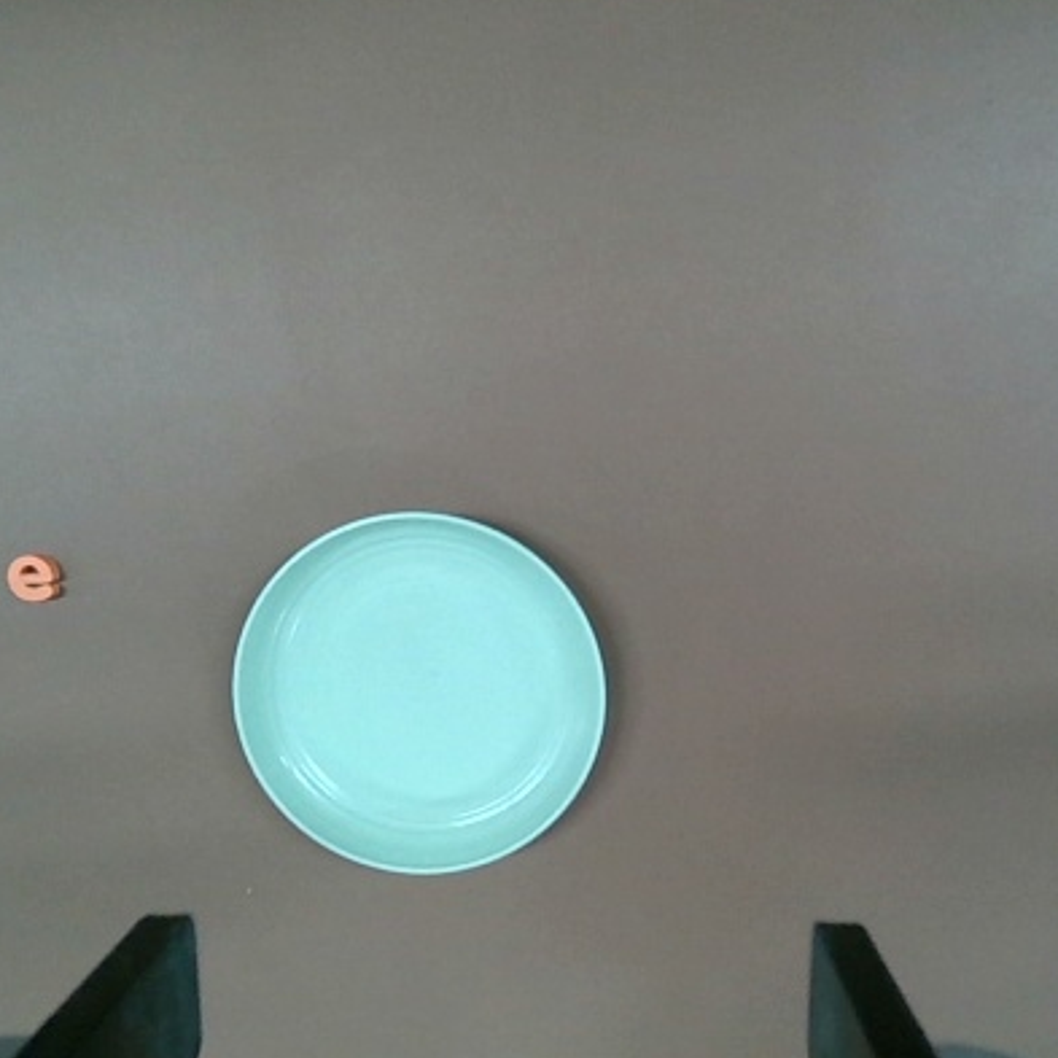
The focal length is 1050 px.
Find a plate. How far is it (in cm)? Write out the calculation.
Location: (418, 658)
Edge pixels: (235, 693), (604, 693)
Apparent size = 604 - 235 = 369 px
True size ≈ 19.9 cm
Depth = focal length * true size / apparent size = 1050 * 19.9 / 369 = 56.6 cm
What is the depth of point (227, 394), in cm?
55.7
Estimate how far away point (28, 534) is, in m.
0.571
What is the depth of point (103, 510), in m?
0.568
